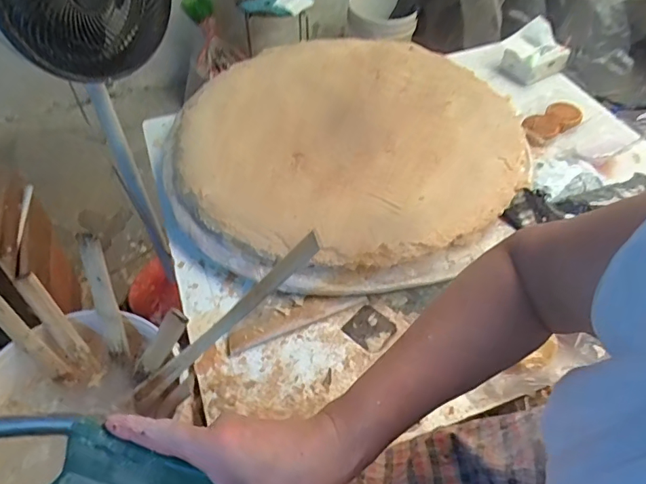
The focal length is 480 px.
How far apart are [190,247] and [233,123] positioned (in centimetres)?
24.5

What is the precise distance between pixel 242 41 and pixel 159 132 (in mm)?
1237

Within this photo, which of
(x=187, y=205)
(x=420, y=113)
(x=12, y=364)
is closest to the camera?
(x=12, y=364)

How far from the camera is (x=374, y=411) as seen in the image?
1.048 feet

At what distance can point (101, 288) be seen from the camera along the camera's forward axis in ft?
2.234

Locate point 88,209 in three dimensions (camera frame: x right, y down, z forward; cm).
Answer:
(-84.9, -11.7, 173.8)

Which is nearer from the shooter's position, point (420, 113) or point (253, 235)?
point (253, 235)

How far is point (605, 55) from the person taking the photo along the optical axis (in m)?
1.930

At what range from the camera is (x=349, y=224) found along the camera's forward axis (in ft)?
2.425

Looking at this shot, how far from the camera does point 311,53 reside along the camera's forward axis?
3.458ft

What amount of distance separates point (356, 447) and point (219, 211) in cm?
53.7

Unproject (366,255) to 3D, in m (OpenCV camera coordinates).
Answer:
(0.064, 0.020, 0.706)

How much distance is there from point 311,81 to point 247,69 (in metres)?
0.153

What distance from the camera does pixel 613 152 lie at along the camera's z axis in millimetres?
896

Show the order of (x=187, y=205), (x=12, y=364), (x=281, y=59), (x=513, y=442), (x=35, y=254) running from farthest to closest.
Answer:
(x=35, y=254) → (x=281, y=59) → (x=187, y=205) → (x=12, y=364) → (x=513, y=442)

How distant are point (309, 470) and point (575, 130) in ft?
2.941

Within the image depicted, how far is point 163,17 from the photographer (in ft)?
2.759

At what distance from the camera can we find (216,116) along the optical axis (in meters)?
0.895

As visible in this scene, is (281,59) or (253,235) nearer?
(253,235)

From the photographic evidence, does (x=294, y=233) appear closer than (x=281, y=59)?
Yes

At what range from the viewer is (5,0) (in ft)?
2.214

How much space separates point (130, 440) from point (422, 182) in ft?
2.007

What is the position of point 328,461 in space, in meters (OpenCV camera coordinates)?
(0.003, 0.139, 0.302)
